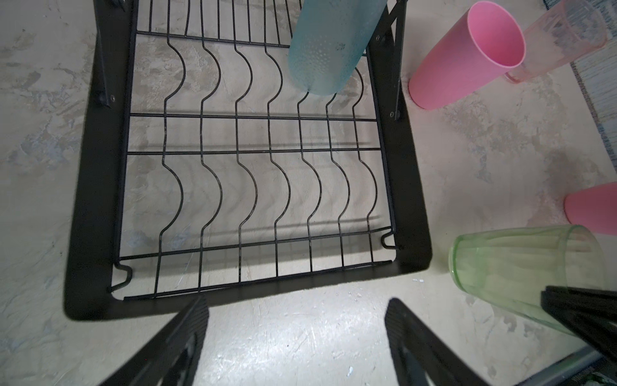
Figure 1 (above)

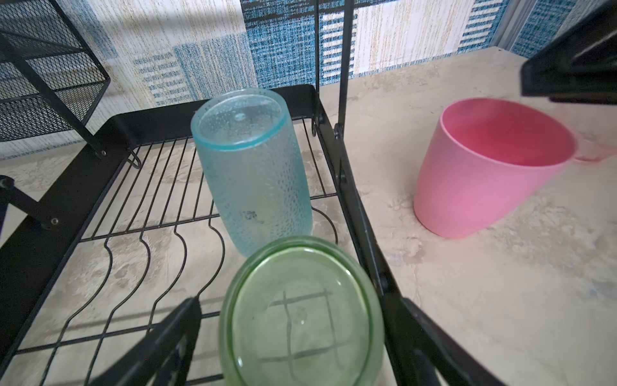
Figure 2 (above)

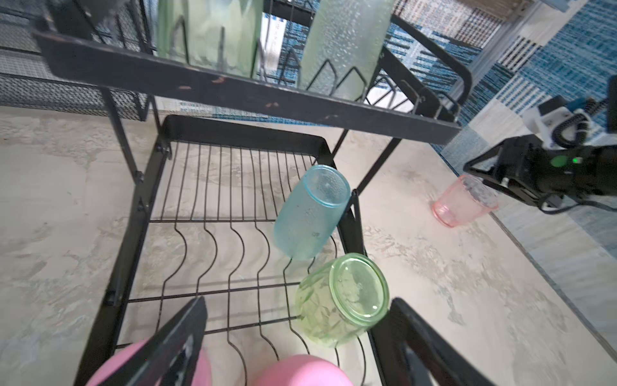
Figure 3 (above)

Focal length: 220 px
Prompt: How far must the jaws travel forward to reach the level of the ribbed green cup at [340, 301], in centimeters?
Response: ~7.4 centimeters

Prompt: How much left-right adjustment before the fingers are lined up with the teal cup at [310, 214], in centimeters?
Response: 1.8 centimeters to the right

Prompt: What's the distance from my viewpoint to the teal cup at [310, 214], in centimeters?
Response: ~24.4 centimeters

